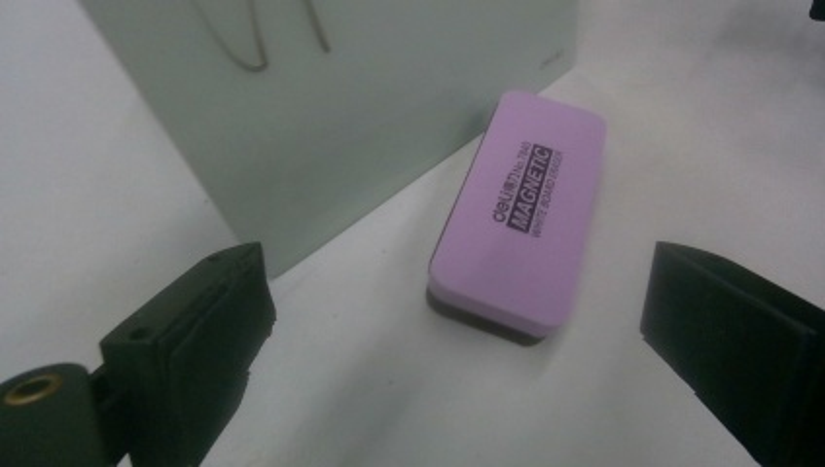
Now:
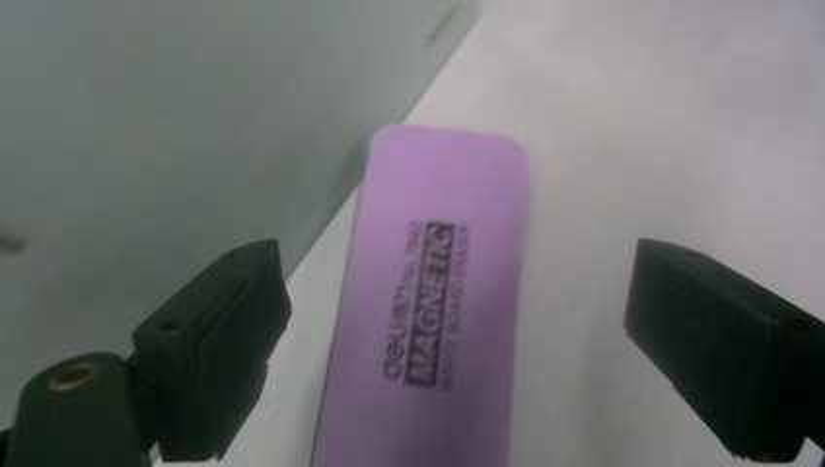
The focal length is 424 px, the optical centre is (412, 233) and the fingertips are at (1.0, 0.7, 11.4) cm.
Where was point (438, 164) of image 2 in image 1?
[546, 117]
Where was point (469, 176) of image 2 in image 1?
[566, 127]
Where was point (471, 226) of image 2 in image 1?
[564, 153]
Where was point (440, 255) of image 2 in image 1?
[541, 163]
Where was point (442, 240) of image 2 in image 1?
[543, 155]
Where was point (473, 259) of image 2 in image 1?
[563, 170]
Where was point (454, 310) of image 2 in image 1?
[546, 194]
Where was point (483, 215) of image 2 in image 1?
[573, 149]
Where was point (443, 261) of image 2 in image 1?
[542, 166]
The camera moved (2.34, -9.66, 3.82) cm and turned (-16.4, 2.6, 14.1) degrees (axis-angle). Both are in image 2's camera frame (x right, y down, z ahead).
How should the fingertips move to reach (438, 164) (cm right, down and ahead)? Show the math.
Match in image 1: (546, 117)
Lens distortion: small
With the camera's turn undone = (546, 117) rotated by (16.4, -2.6, -14.1) degrees = (490, -58)
Parallax in y = -58 − 164 = -222 px
Pixels from centre = -58 − 233 = -291 px
Depth = (focal length × move down − pixels from centre × move ahead) / parallax = (424 × (-9.66) − (-291) × 3.82) / (-222) = (-4095.84 − (-1111.62)) / (-222) = -2984.22 / (-222) = 13.4 cm
Right of the camera = (x − centre x) × depth / focal length = (438 − 412) × 13.4 / 424 = 0.8 cm
Down from the camera = (y − centre y) × depth / focal length = (164 − 233) × 13.4 / 424 = -2.2 cm
From the fingertips = (right, down, depth) − fingertips = (0.8, -2.2, 13.4) − (1.0, 0.7, 11.4) = (-0.2, -2.9, 2.0) cm
Would the fingertips close on that exact spot? no
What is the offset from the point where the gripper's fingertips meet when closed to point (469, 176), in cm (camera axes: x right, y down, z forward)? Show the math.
Match in image 1: (566, 127)
Lens distortion: small
With the camera's turn undone = (566, 127) rotated by (16.4, -2.6, -14.1) degrees = (514, -51)
Parallax in y = -51 − 176 = -227 px
Pixels from centre = -51 − 233 = -284 px
Depth = (focal length × move down − pixels from centre × move ahead) / parallax = (424 × (-9.66) − (-284) × 3.82) / (-227) = (-4095.84 − (-1084.88)) / (-227) = -3010.96 / (-227) = 13.3 cm
Right of the camera = (x − centre x) × depth / focal length = (469 − 412) × 13.3 / 424 = 1.8 cm
Down from the camera = (y − centre y) × depth / focal length = (176 − 233) × 13.3 / 424 = -1.8 cm
From the fingertips = (right, down, depth) − fingertips = (1.8, -1.8, 13.3) − (1.0, 0.7, 11.4) = (0.8, -2.5, 1.9) cm
Would the fingertips close on that exact spot? no
